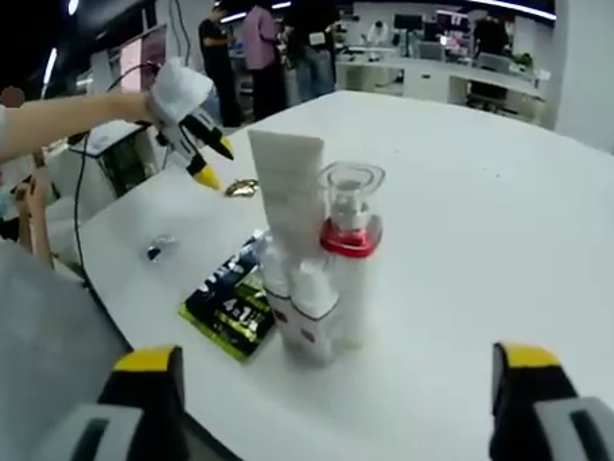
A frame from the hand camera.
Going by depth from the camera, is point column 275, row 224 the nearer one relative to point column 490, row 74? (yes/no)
yes
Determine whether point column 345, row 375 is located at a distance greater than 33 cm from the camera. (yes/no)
no
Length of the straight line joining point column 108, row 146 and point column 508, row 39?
420.2 cm
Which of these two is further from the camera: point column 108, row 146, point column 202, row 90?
point column 108, row 146
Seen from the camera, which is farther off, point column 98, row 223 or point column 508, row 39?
point column 508, row 39
